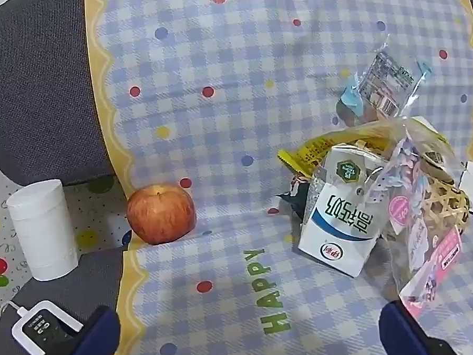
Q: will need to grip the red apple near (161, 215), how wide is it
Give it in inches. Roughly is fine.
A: 3 inches
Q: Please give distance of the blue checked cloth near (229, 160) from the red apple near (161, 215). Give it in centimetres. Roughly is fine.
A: 11 centimetres
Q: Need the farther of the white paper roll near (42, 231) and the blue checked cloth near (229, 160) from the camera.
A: The blue checked cloth
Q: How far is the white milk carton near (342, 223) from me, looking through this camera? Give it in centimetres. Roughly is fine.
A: 29 centimetres
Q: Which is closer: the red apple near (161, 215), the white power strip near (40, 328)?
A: The white power strip
